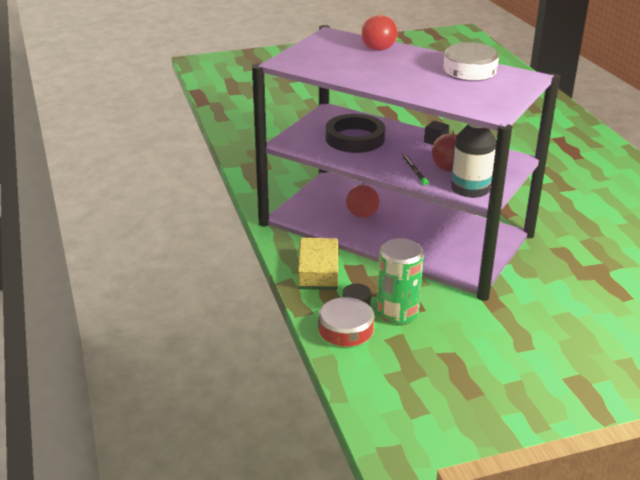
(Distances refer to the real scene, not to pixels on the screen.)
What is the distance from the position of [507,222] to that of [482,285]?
0.824 feet

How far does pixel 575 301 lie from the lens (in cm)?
142.1

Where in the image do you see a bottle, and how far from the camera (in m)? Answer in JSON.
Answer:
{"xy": [473, 161], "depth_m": 1.348}

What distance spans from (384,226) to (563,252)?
0.32 meters

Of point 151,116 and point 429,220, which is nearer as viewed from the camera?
point 429,220

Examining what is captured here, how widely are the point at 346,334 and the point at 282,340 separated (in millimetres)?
1369

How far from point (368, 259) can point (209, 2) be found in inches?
159.19

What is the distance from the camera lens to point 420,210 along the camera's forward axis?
5.357 feet

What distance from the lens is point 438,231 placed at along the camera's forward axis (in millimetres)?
1574

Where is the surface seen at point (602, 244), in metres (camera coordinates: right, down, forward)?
(0.498, 0.008, 1.558)

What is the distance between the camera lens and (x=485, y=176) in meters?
1.37

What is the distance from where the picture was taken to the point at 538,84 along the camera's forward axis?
4.539 ft

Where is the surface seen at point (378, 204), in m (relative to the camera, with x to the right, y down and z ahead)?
(0.106, -0.064, 1.596)

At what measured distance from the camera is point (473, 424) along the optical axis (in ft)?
3.92

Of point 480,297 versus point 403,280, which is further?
point 480,297

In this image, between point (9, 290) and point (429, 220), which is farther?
point (429, 220)

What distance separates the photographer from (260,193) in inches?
61.63

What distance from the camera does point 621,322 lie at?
1376 mm
